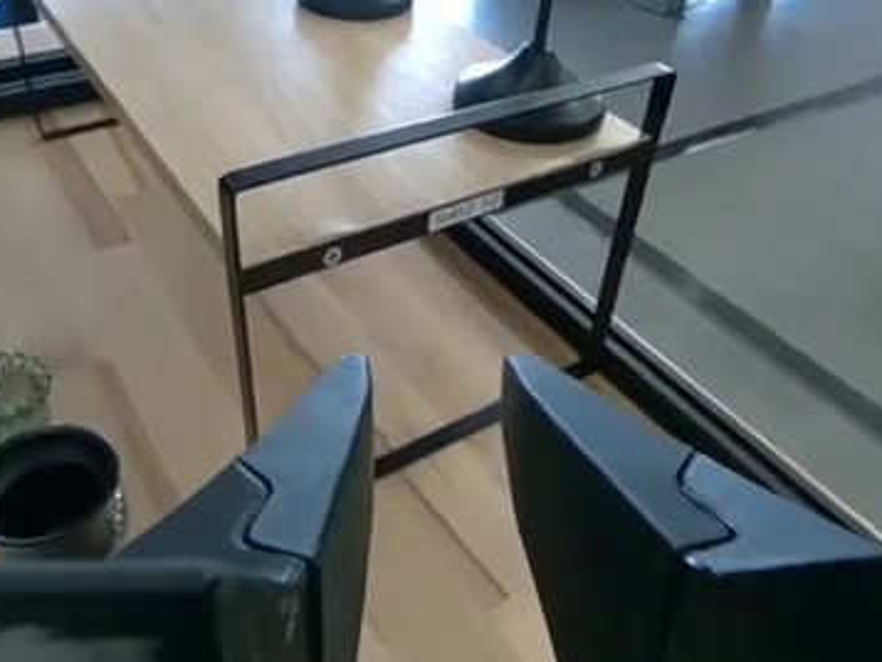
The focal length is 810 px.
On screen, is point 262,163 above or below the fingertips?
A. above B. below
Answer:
A. above
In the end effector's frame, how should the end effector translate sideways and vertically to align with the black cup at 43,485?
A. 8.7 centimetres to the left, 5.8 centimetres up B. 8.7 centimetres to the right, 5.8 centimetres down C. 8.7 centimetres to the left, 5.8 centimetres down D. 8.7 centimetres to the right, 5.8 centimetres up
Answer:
C. 8.7 centimetres to the left, 5.8 centimetres down
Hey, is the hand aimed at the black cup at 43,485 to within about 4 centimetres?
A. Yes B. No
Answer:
B. No
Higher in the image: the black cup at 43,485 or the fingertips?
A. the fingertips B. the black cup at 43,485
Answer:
A. the fingertips
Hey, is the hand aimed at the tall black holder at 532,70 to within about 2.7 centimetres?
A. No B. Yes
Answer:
A. No
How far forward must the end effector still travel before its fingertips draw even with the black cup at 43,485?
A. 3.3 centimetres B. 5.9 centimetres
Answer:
B. 5.9 centimetres
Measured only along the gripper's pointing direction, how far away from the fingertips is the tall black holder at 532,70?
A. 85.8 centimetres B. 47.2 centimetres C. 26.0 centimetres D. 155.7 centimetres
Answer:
C. 26.0 centimetres
